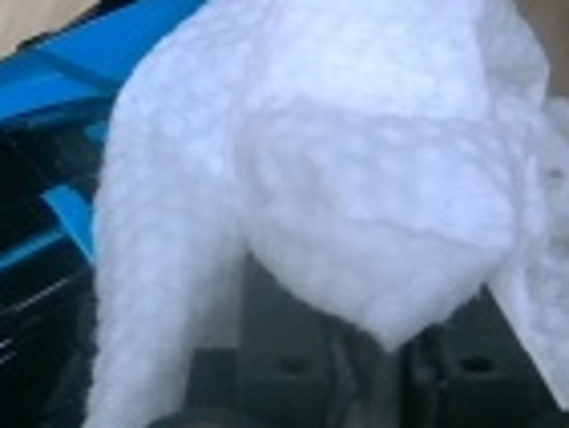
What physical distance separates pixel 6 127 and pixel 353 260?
6.2cm

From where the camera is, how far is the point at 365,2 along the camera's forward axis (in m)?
0.089

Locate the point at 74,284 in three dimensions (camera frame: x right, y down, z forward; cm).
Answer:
(-2.2, 0.8, 9.3)

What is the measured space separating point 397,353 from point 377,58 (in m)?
0.028

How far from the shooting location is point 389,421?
0.268 feet

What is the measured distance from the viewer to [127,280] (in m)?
0.089

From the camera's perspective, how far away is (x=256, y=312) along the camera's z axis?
7.8 centimetres

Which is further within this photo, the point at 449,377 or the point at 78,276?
the point at 78,276

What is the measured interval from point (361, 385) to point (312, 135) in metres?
0.023

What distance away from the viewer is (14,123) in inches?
4.67

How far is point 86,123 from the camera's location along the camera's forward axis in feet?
0.394

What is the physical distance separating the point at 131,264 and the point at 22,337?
1.5 centimetres

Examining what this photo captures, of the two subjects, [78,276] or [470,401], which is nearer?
[470,401]

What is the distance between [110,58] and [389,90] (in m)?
0.055

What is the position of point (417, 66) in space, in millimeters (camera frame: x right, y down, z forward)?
(13, -14, 85)

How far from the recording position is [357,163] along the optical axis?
0.256 feet

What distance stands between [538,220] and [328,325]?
2.9cm

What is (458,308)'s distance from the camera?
0.081 meters

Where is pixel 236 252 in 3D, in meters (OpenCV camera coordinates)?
(-0.005, 0.004, 0.085)

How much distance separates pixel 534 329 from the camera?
9.5 centimetres
